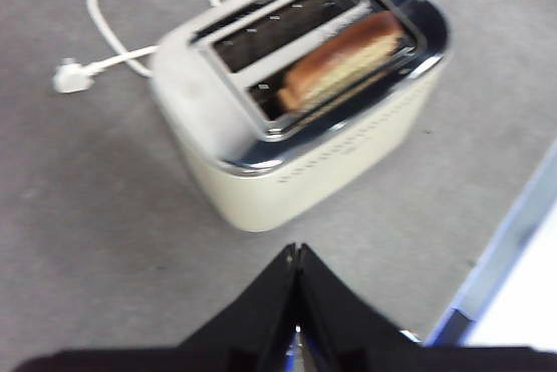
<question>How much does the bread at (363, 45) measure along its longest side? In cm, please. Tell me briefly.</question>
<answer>The longest side of the bread at (363, 45) is approximately 10.5 centimetres.</answer>
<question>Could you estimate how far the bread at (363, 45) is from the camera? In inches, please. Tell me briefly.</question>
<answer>Seen from the camera, the bread at (363, 45) lies at a depth of 13.1 inches.</answer>
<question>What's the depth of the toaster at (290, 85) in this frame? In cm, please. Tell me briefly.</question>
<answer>Measured from the camera, the toaster at (290, 85) is 33.6 centimetres away.</answer>
